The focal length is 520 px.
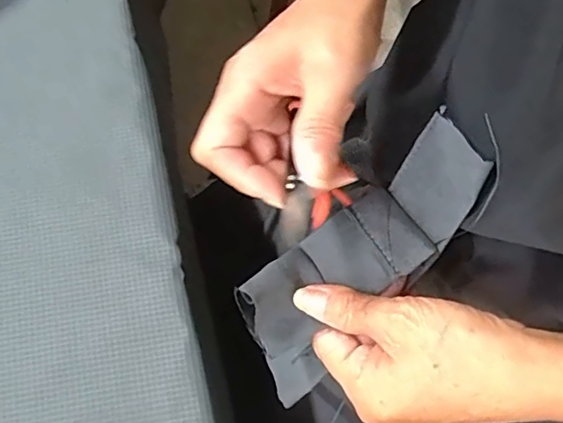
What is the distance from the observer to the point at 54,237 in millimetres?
336

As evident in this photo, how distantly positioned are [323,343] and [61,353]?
166 millimetres

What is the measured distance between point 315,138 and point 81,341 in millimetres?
200

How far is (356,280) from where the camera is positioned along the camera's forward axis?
259 millimetres

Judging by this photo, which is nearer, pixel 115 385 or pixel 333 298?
pixel 333 298

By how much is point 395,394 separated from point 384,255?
0.07m

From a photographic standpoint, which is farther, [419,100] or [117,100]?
[117,100]

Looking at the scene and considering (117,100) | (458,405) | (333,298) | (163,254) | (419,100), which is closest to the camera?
(458,405)

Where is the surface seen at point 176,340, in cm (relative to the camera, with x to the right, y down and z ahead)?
(-6.2, 7.7, 31.1)

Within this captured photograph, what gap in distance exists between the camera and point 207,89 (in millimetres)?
1550

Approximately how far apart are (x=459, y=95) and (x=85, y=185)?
9.39 inches

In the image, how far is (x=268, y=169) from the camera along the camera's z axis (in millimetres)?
230

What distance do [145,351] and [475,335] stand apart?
0.19 meters

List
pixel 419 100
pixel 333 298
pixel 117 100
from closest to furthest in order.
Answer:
1. pixel 333 298
2. pixel 419 100
3. pixel 117 100

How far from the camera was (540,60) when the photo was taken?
18.9cm

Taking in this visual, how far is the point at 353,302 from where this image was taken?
9.58 inches

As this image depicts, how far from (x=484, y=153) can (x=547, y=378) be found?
9.3cm

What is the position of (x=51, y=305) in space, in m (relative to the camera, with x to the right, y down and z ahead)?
(-0.143, 0.058, 0.323)

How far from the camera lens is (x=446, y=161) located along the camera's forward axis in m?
0.24

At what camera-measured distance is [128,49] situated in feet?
1.26

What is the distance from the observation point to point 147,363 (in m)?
0.31

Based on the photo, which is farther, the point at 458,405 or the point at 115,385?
the point at 115,385

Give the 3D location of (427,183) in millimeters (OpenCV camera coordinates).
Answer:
(70, -13, 255)
